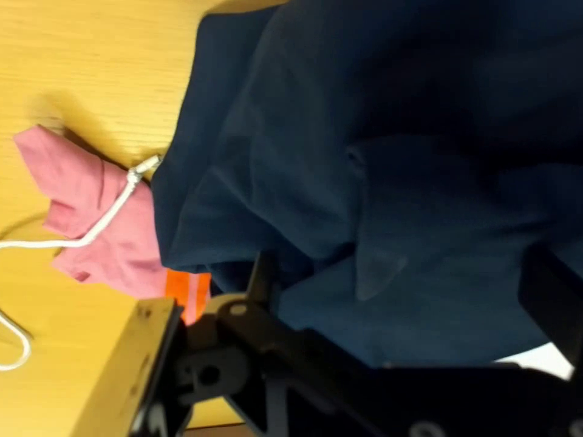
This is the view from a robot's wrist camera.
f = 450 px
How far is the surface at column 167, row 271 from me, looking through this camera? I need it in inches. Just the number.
14.7
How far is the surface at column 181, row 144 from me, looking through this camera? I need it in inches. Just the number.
13.1
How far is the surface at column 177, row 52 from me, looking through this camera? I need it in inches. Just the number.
12.0
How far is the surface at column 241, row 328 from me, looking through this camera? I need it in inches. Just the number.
4.3
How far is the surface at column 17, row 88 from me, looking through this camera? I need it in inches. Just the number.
13.0
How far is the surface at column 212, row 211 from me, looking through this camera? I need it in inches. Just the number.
10.9
